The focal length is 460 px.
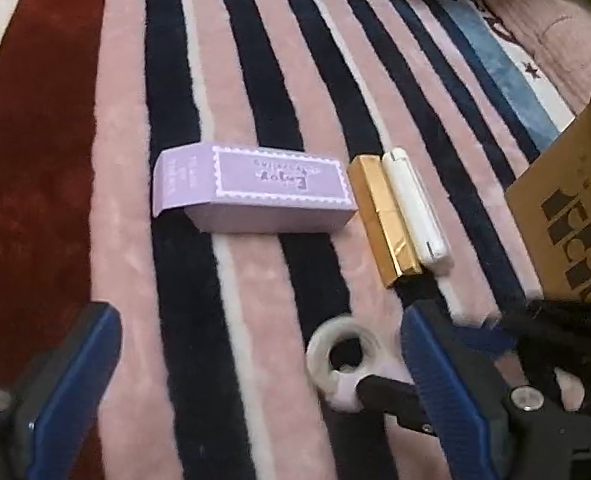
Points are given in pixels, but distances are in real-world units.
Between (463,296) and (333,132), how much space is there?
0.143 m

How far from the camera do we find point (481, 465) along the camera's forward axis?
70 millimetres

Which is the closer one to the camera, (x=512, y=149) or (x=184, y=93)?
(x=184, y=93)

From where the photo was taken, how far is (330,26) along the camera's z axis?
39.6cm

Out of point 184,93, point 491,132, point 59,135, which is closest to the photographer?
point 59,135

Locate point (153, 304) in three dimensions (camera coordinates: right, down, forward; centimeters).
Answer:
(-6.6, 3.1, 20.7)

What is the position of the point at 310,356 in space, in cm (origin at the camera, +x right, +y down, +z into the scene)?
(0.8, 5.8, 22.2)

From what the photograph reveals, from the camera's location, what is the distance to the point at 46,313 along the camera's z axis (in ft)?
0.599

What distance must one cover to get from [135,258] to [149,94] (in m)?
0.119

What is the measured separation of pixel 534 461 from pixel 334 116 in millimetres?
290

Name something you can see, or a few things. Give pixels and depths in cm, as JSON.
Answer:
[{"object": "purple box", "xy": [253, 189], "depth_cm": 23.1}, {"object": "white bar", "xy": [415, 215], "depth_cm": 26.6}]

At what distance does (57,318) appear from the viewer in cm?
18.4

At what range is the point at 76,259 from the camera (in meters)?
0.202

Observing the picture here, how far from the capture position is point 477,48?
19.16 inches

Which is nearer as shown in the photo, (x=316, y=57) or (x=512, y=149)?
(x=316, y=57)

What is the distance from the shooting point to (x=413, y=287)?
0.270m

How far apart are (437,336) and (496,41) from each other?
1.810 feet

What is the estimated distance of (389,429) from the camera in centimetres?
21.8
